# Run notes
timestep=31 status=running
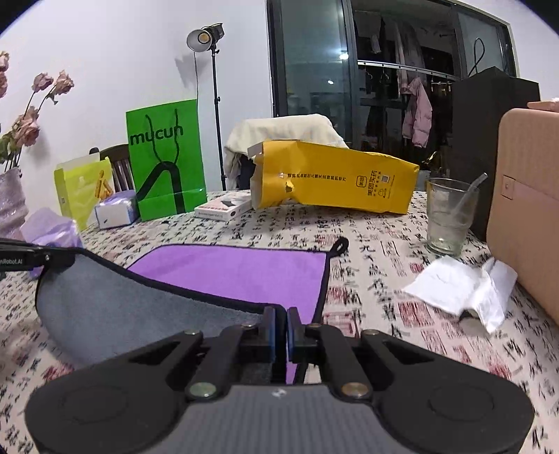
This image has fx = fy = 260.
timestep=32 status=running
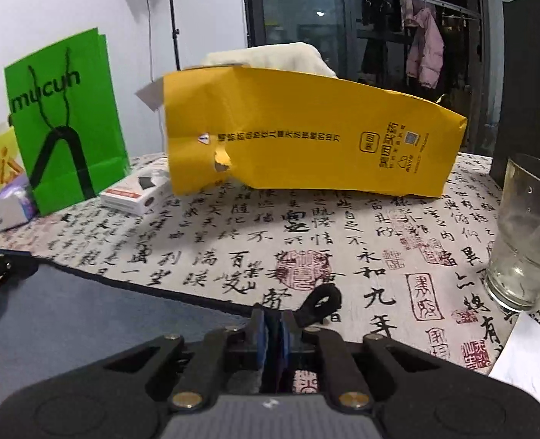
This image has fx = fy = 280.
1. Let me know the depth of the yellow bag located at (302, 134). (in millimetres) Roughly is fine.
241 millimeters
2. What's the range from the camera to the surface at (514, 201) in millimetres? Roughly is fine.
144 millimeters
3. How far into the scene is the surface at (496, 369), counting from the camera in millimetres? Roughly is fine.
111 millimeters
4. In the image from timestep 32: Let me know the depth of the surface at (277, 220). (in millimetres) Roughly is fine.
283 millimeters
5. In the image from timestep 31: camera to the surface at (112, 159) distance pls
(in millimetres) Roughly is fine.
923 millimeters
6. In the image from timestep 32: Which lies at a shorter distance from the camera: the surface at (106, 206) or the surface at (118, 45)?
the surface at (106, 206)
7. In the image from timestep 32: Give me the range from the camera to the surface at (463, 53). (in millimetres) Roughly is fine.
2268 millimeters
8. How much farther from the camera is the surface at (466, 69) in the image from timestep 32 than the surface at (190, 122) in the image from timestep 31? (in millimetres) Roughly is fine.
1894 millimeters
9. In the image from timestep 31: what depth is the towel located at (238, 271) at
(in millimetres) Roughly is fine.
322 millimeters
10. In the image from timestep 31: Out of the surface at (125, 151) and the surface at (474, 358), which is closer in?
the surface at (474, 358)
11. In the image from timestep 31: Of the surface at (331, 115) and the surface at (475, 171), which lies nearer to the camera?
the surface at (475, 171)
